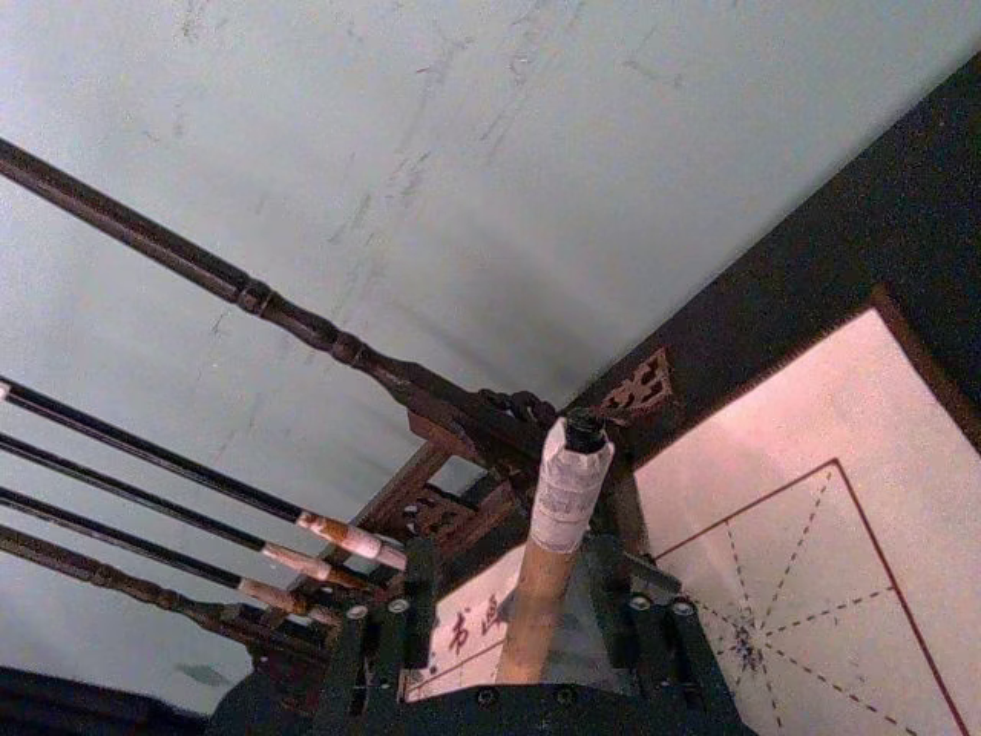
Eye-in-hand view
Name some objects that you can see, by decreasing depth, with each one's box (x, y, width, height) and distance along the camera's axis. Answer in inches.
1. white calligraphy practice sheet: [405, 546, 119, 156]; 14.7 in
2. white calligraphy practice sheet: [636, 310, 345, 426]; 8.3 in

